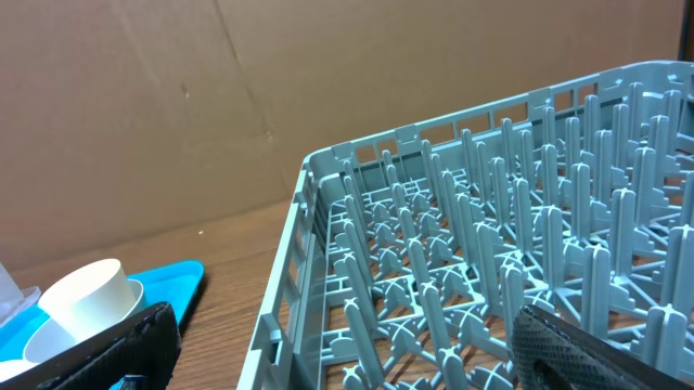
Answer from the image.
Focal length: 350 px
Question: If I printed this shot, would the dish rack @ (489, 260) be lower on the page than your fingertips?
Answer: No.

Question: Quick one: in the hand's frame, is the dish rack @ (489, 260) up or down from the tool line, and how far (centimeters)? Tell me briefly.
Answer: It's 9.7 cm down in the gripper's frame.

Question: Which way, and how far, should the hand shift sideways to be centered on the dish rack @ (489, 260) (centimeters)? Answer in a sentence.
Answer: Taken left-right from the claw, the dish rack @ (489, 260) is located 11.8 cm right.

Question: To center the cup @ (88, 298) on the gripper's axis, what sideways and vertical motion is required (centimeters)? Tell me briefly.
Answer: It's 25.9 cm left and 17.1 cm down.

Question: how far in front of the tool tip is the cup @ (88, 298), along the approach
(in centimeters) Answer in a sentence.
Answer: The forward offset of the cup @ (88, 298) from the gripper's fingertips along the gripper's axis is 20.1 cm.

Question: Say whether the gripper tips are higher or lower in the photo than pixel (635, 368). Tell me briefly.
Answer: In the photo, the gripper tips appear higher than pixel (635, 368).

